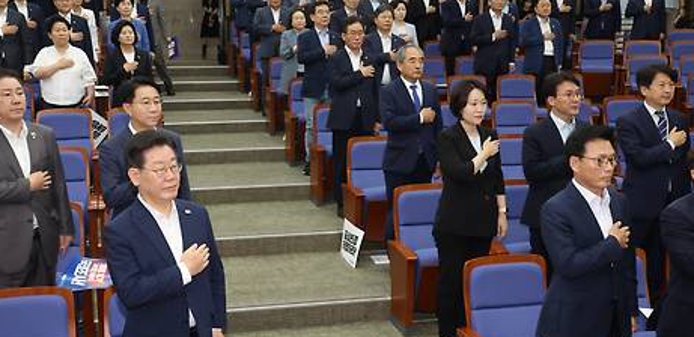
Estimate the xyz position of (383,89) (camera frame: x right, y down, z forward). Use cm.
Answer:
(20, -44, 475)

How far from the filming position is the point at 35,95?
689cm

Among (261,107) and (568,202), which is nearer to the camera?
(568,202)

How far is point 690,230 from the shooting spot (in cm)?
303

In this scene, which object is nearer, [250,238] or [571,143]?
[571,143]

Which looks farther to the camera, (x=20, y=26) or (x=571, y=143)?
(x=20, y=26)

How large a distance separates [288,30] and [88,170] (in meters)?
2.66

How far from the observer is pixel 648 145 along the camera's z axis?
4.32 m

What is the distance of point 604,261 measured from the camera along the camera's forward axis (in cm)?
291

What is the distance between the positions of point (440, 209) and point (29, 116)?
3.53 meters

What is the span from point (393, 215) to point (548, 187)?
0.88m

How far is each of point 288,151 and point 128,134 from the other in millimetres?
3217

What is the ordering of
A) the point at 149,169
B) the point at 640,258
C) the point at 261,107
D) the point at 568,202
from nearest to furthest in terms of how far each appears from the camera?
1. the point at 149,169
2. the point at 568,202
3. the point at 640,258
4. the point at 261,107

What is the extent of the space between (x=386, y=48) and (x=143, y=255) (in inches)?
149

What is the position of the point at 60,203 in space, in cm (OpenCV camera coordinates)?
(-121, 15, 354)

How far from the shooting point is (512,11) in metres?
8.80

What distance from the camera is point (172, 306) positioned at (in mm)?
2512

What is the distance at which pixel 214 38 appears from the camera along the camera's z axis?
10827 millimetres

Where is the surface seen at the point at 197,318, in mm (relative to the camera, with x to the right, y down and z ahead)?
(-457, 459, 2576)

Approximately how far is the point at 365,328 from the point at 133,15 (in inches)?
167

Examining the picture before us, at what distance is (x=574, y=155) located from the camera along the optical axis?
3.09m

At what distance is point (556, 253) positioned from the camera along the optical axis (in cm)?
298

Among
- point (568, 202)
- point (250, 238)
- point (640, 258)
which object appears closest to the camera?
point (568, 202)
